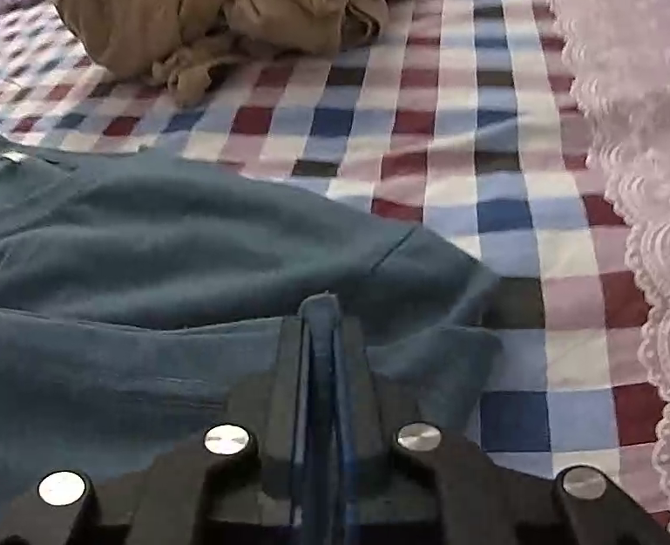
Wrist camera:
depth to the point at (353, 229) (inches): 8
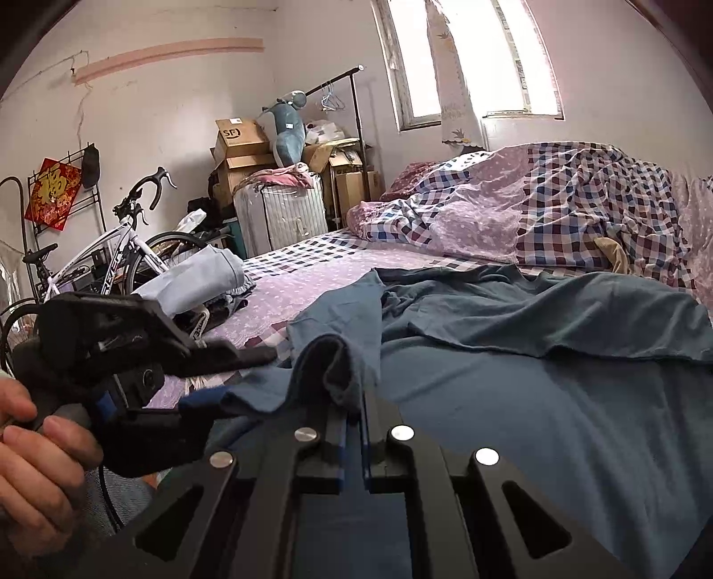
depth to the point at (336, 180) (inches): 56
